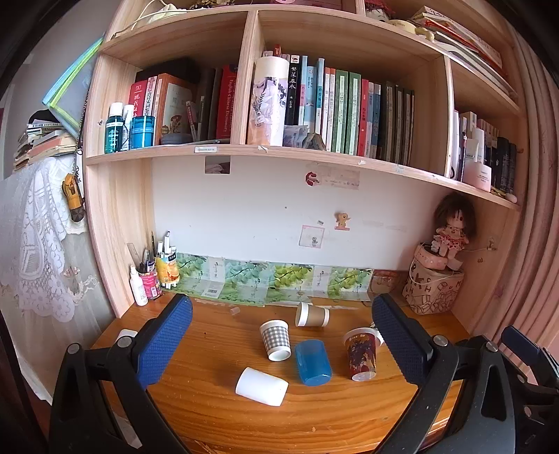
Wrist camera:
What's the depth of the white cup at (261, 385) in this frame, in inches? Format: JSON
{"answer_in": 12.9}
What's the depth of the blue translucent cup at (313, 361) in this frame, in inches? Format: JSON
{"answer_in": 15.5}
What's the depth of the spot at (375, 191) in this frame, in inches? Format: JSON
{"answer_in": 24.4}
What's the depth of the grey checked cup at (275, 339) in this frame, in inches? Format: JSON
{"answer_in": 17.7}
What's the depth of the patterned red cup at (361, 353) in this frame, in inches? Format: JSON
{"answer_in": 15.8}
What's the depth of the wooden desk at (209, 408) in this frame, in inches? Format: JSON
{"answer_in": 11.8}
